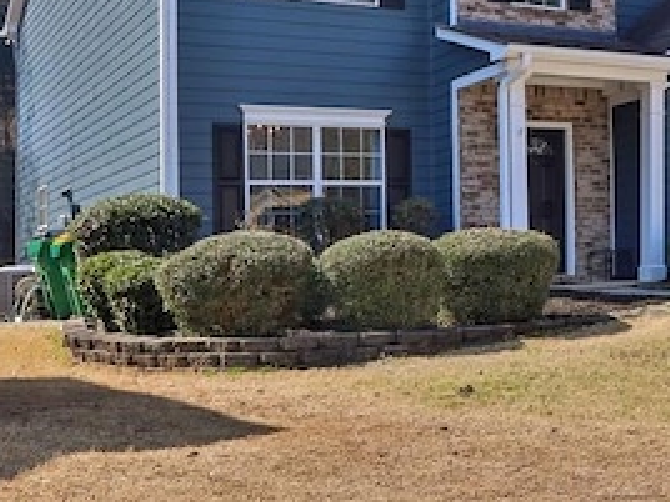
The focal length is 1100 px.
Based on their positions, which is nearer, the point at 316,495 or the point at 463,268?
the point at 316,495

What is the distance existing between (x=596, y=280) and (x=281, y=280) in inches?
261

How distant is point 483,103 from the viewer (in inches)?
558

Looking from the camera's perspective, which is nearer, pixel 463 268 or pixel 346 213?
pixel 463 268

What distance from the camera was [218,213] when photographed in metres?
13.7

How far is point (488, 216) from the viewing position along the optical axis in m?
14.2

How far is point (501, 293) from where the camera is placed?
10264 mm

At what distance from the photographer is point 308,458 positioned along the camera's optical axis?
20.0ft

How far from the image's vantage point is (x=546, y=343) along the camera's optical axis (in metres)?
9.48

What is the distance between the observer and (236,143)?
45.0ft

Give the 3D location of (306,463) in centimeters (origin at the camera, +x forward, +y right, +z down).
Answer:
(598, -13, 110)

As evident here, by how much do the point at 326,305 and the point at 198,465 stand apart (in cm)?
441

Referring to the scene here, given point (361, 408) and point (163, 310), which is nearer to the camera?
point (361, 408)

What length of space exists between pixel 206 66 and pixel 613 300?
5662 mm

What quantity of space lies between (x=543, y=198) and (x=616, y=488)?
1007 cm

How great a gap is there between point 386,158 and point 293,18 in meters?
2.16

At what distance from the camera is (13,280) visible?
1741 cm

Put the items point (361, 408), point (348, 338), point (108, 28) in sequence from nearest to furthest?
point (361, 408), point (348, 338), point (108, 28)

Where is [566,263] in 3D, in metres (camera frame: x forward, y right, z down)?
(15.11, 3.20, 0.19)

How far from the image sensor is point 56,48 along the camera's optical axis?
20.2 metres

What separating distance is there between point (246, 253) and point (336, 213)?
3802mm

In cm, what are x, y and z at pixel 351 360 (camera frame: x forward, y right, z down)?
(953, 15, 92)

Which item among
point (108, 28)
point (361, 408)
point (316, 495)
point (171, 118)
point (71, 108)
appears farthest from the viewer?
point (71, 108)
